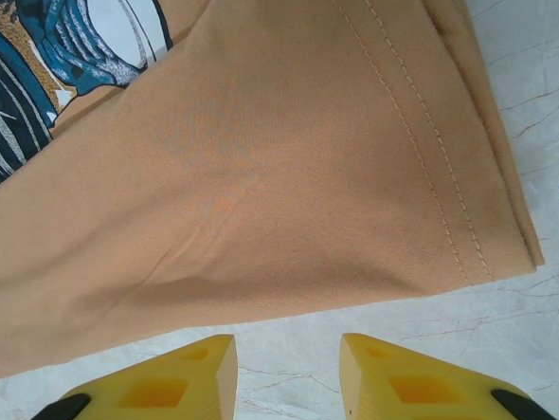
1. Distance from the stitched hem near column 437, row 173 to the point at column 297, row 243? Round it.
Around 6 centimeters, point to point.
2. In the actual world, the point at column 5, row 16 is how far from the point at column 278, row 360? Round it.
18 centimeters or so.
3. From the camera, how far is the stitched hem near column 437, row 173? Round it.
I'd say 12 centimeters.
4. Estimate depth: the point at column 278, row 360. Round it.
That's 18 centimeters.
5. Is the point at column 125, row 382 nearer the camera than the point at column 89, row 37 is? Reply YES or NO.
YES
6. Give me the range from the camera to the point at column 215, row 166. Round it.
The depth is 14 centimeters.
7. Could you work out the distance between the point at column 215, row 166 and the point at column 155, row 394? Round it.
roughly 8 centimeters
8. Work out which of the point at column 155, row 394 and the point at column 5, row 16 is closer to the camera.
The point at column 155, row 394.
